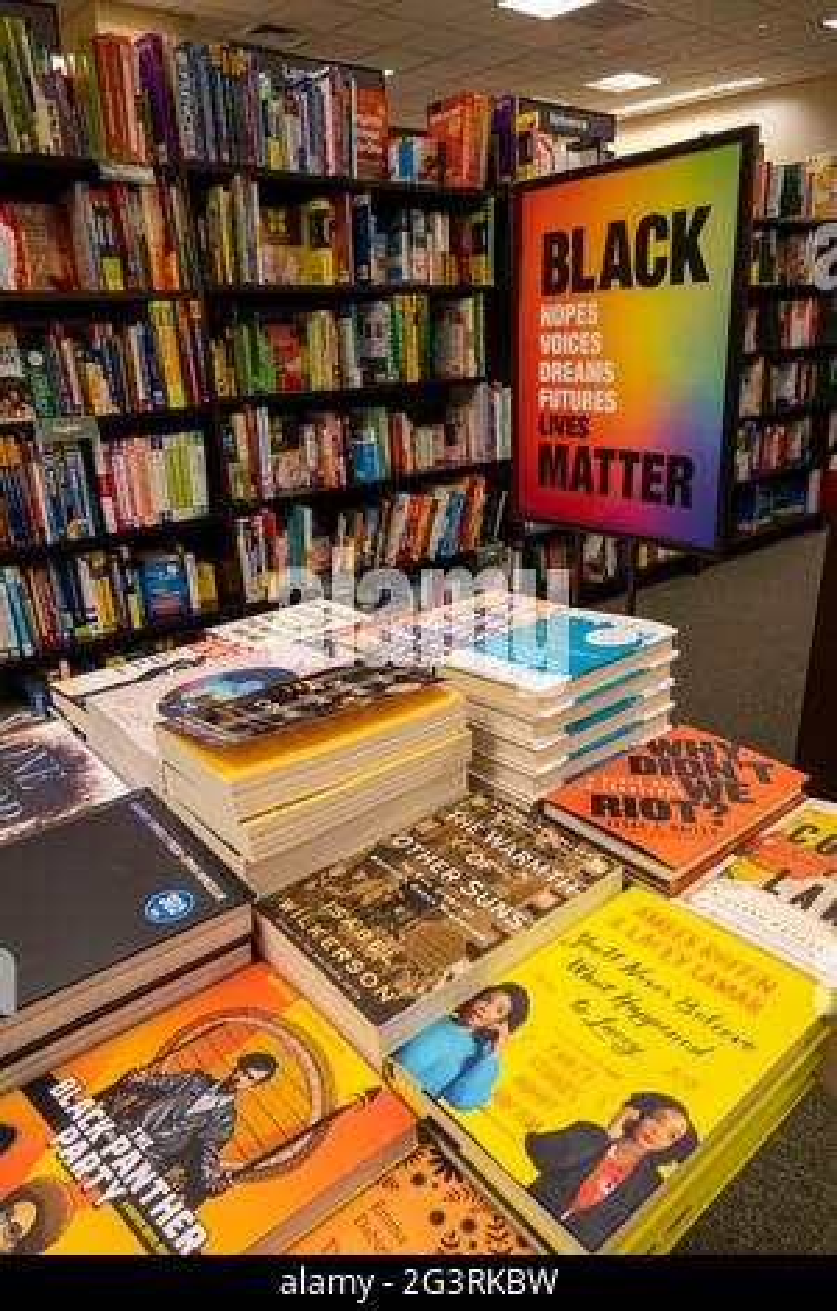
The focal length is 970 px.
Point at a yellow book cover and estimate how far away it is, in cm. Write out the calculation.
Position in the image: (612, 1064)
Edges: (461, 1142), (790, 969)
Size in the image = sqrt((790 - 461)^2 + (1142 - 969)^2) = 372 px
Actual size ≈ 18.5 cm
Depth = focal length * actual size / size in the image = 970 * 18.5 / 372 = 48.2 cm
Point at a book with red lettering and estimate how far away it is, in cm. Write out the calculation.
Position in the image: (676, 804)
Edges: (551, 818), (804, 782)
Size in the image = sqrt((804 - 551)^2 + (818 - 782)^2) = 256 px
Actual size ≈ 17.0 cm
Depth = focal length * actual size / size in the image = 970 * 17.0 / 256 = 64.4 cm
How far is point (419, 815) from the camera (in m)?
0.640
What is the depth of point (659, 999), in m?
0.514
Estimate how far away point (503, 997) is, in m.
0.517
